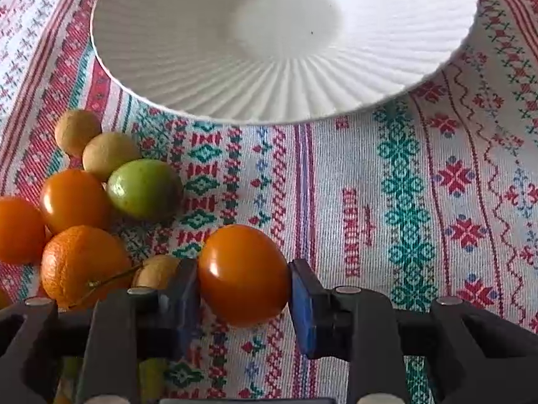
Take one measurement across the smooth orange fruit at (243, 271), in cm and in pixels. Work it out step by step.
Actual span ~ 3.1 cm
Endpoints: (238, 224), (250, 326)
Apparent span = sqrt((250 - 238)**2 + (326 - 224)**2) = 103 px
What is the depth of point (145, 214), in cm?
20.0
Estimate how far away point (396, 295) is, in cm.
17.1
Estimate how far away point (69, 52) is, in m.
0.285
